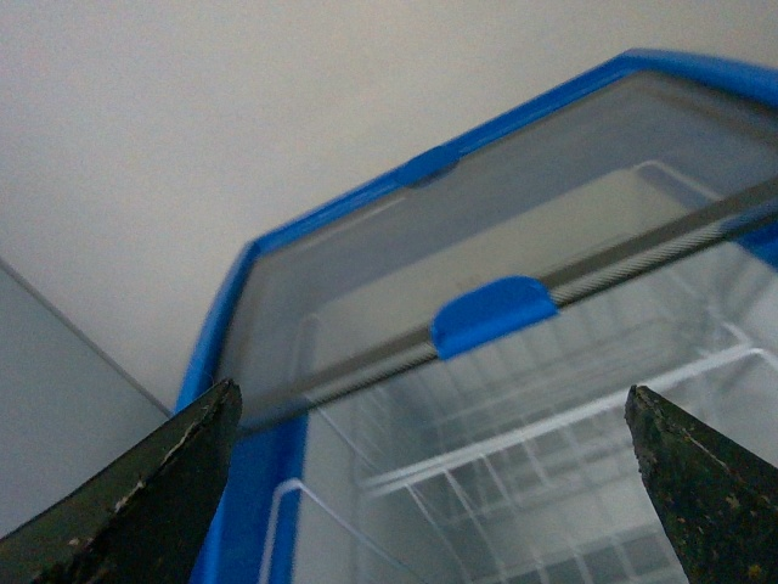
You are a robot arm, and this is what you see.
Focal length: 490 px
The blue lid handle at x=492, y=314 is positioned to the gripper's right.
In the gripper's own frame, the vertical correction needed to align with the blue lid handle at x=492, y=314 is 8.8 cm down.
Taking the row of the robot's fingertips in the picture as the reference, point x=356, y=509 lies below it.
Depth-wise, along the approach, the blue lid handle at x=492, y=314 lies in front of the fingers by 17.6 cm.
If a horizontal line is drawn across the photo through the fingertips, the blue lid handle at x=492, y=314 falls above it.
